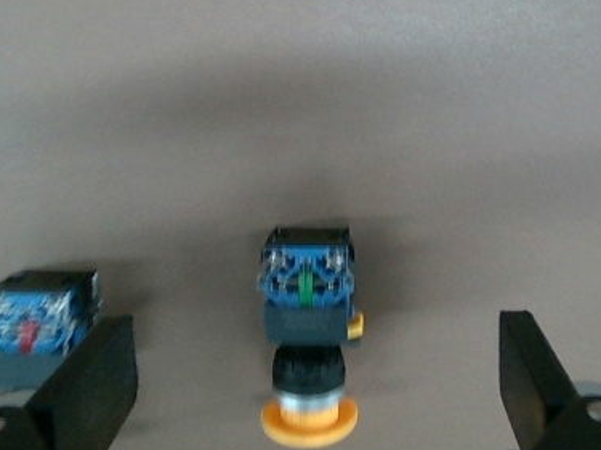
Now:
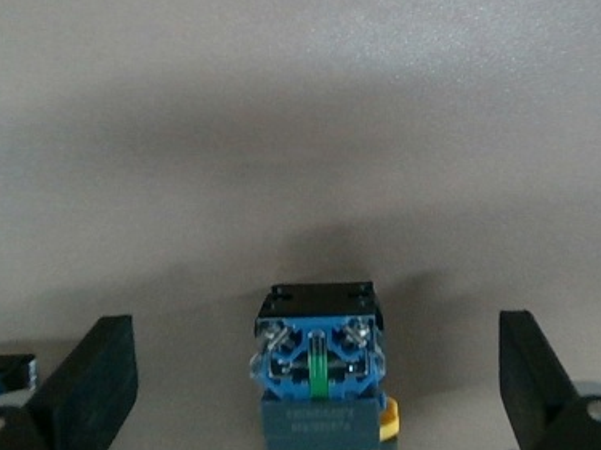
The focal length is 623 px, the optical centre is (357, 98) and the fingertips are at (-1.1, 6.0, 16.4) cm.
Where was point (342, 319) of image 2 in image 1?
[324, 250]
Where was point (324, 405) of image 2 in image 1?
[309, 311]
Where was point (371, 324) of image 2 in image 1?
[345, 255]
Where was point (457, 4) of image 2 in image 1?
out of view
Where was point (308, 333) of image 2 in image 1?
[299, 260]
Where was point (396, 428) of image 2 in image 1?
[360, 331]
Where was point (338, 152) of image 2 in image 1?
[331, 124]
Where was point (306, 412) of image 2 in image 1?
[296, 316]
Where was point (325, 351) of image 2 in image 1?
[311, 273]
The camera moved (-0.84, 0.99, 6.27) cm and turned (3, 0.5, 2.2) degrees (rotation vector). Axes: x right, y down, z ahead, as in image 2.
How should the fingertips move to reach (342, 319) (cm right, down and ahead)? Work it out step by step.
Same point in image 1: (324, 250)
Lens distortion: small
With the camera's turn undone = (324, 250) rotated by (-3, -0.5, -2.2) degrees = (325, 286)
Shift in y = 286 − 319 = -33 px
Pixels from centre = 286 − 98 = 188 px
Depth = (focal length × move down − pixels from centre × move ahead) ÷ shift = (623 × 0.99 − 188 × 6.27) ÷ (-33) = (616.77 − 1178.76) ÷ (-33) = -561.99 ÷ (-33) = 17.0 cm
Right of the camera = (x − centre x) × depth ÷ focal length = (342 − 357) × 17.0 ÷ 623 = -0.4 cm
Down from the camera = (y − centre y) × depth ÷ focal length = (319 − 98) × 17.0 ÷ 623 = 6.0 cm
From the fingertips = (right, down, depth) − fingertips = (-0.4, 6.0, 17.0) − (-1.1, 6.0, 16.4) = (0.7, 0.0, 0.6) cm
Between the fingers? maybe
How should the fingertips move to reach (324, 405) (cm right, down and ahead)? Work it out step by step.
Same point in image 1: (309, 311)
Lens distortion: small
With the camera's turn undone = (309, 311) rotated by (-3, -0.5, -2.2) degrees = (312, 350)
Shift in y = 350 − 405 = -55 px
Pixels from centre = 350 − 98 = 252 px
Depth = (focal length × move down − pixels from centre × move ahead) ÷ shift = (623 × 0.99 − 252 × 6.27) ÷ (-55) = (616.77 − 1580.04) ÷ (-55) = -963.27 ÷ (-55) = 17.5 cm
Right of the camera = (x − centre x) × depth ÷ focal length = (324 − 357) × 17.5 ÷ 623 = -0.9 cm
Down from the camera = (y − centre y) × depth ÷ focal length = (405 − 98) × 17.5 ÷ 623 = 8.6 cm
From the fingertips = (right, down, depth) − fingertips = (-0.9, 8.6, 17.5) − (-1.1, 6.0, 16.4) = (0.2, 2.6, 1.1) cm
Between the fingers? no
